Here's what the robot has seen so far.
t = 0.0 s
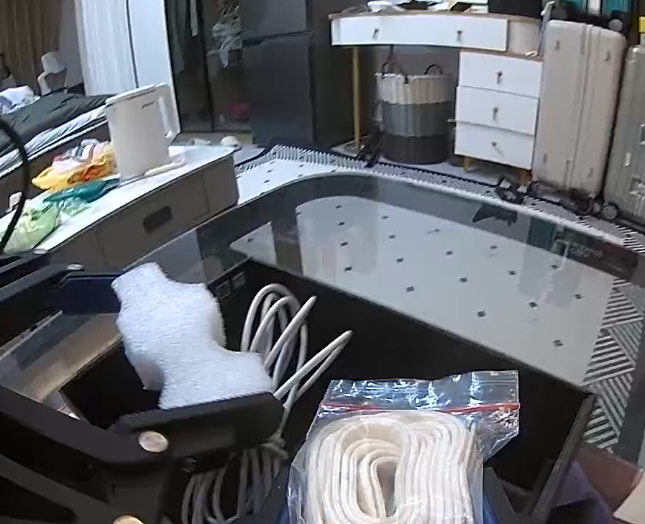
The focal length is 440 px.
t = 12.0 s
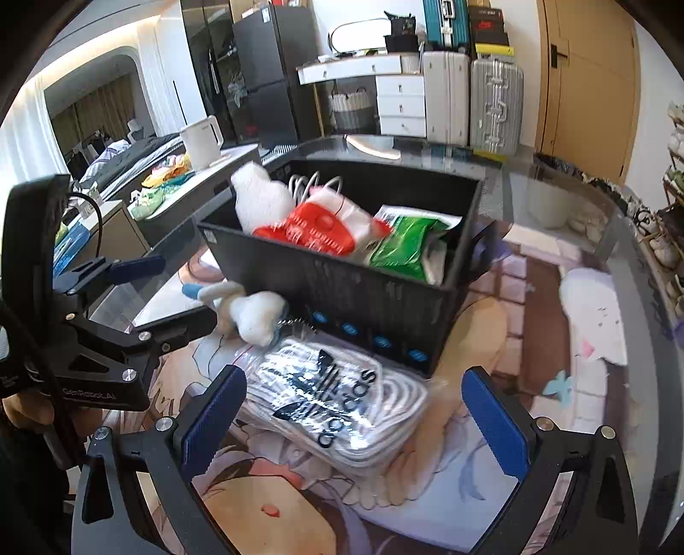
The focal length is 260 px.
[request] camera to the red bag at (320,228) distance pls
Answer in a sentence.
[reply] The z-distance from the camera to the red bag at (320,228) is 0.15 m.
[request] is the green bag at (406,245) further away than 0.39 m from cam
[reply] no
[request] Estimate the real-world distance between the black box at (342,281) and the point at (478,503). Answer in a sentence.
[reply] A straight line from the black box at (342,281) to the point at (478,503) would be 0.14 m long.
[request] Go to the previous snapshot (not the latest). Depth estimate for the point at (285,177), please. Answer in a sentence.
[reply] The point at (285,177) sits 1.99 m from the camera.
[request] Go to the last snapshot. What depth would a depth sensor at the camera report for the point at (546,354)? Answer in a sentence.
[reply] From where the picture was taken, the point at (546,354) is about 0.14 m away.
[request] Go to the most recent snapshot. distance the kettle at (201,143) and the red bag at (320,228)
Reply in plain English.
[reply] Straight-line distance, the kettle at (201,143) to the red bag at (320,228): 1.10 m.
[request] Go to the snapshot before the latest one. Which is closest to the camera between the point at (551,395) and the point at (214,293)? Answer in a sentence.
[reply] Between the point at (551,395) and the point at (214,293), the lens is nearest to the point at (551,395).
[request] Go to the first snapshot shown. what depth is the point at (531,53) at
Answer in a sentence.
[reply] Along the camera's viewing axis, the point at (531,53) is 1.49 m out.
